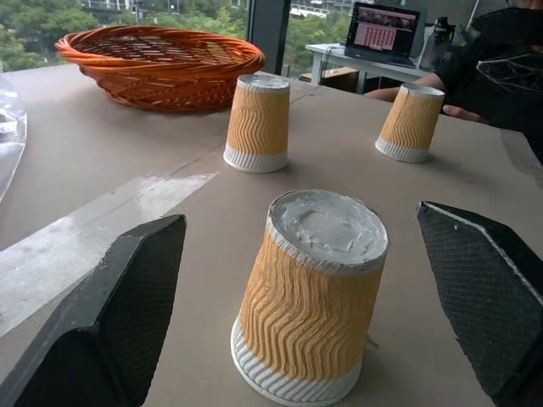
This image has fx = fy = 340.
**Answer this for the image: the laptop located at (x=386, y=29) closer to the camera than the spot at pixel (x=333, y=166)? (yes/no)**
no

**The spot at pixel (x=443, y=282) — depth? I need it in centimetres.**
9.1 centimetres

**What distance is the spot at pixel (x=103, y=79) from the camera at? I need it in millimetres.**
396 millimetres

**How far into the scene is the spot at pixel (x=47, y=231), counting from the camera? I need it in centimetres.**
22.7 centimetres

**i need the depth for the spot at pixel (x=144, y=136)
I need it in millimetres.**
363 millimetres

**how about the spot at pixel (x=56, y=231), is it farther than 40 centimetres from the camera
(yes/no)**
no

